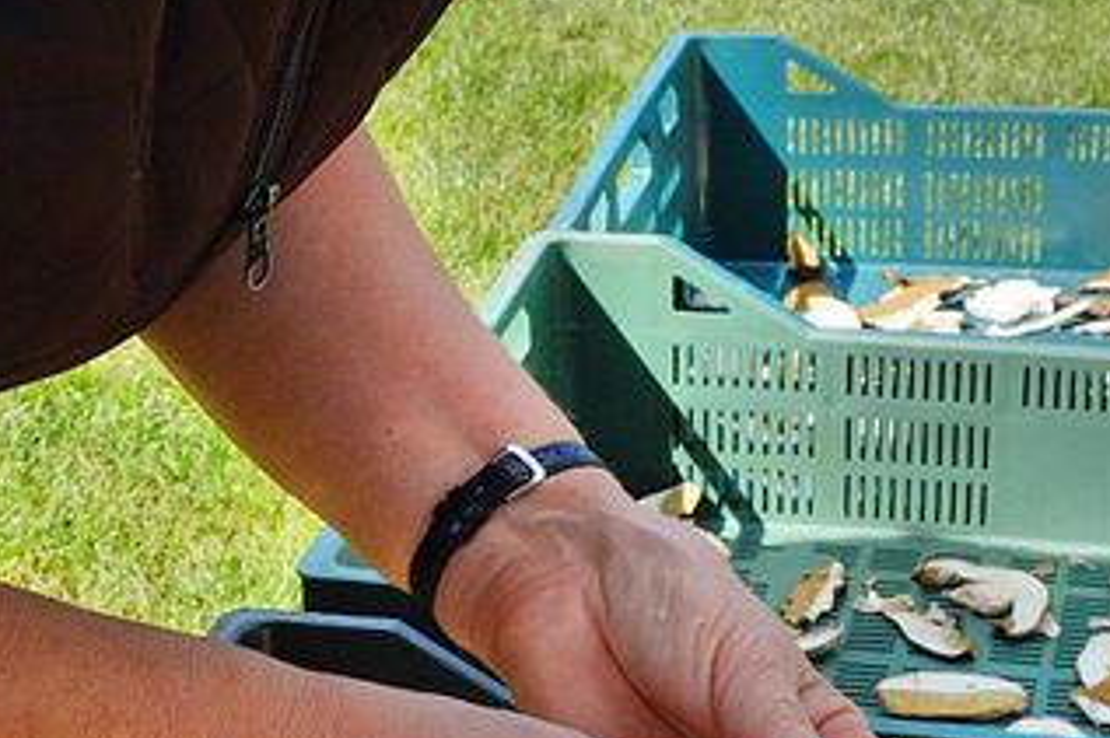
**Question:** Is the black watch strap more than 70cm from where the picture was taken?
**Answer:** Yep

**Question:** Which of the point at (716,666) and the point at (810,369) is at the front, depth-wise?
**Answer:** The closer one is the point at (716,666).

**Question:** In three-dimensional space, how far apart are the black watch strap at (484,501) and the point at (810,369)?
**Answer:** Looks like 43cm.

**Question:** Tell me the distance from the viewpoint to the point at (849,382).
**Answer:** Roughly 161cm.

**Question:** Range to the point at (684,323)?
**Answer:** Maybe 163cm.

